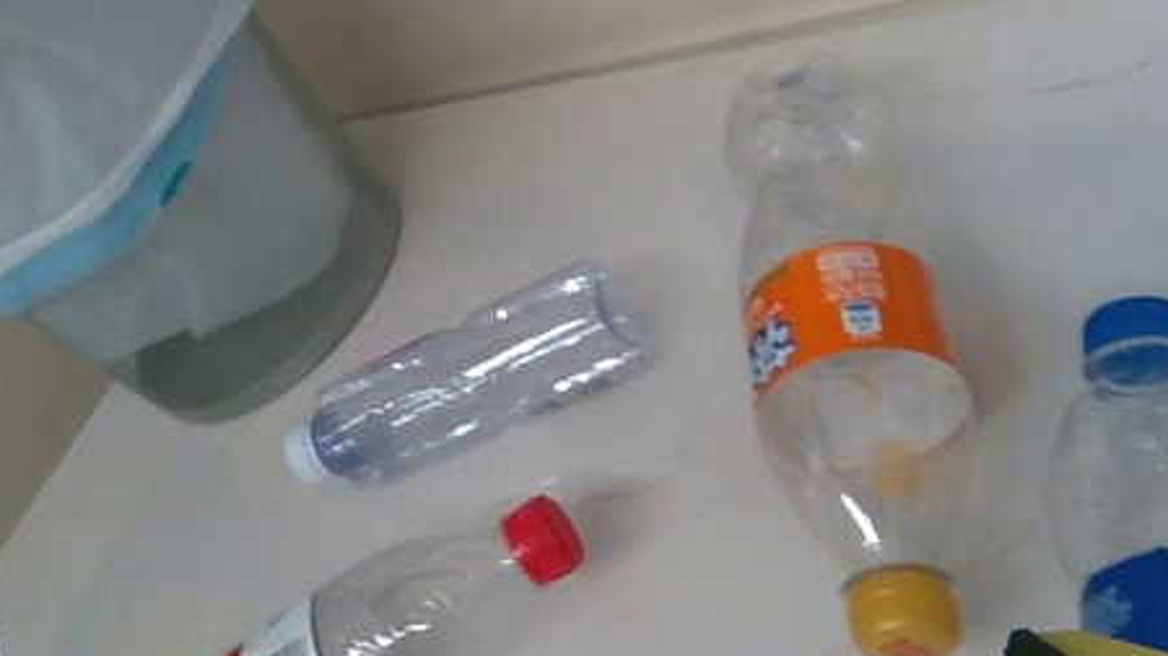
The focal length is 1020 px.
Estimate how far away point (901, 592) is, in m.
0.290
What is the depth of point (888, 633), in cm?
28.8
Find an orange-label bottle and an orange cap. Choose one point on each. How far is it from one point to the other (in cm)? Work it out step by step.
Orange-label bottle: at (847, 296), depth ~ 33.8 cm
Orange cap: at (899, 608), depth ~ 28.8 cm
Offset in the image plane ~ 8.9 cm
Depth offset = 33.8 - 28.8 = 5.0 cm
Straight-line distance = sqrt(offset in the image plane**2 + depth offset**2) = sqrt(8.9**2 + 5.0**2) = 10.2 cm
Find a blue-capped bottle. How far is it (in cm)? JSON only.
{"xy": [1166, 530], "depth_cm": 24.8}
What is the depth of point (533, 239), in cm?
57.3
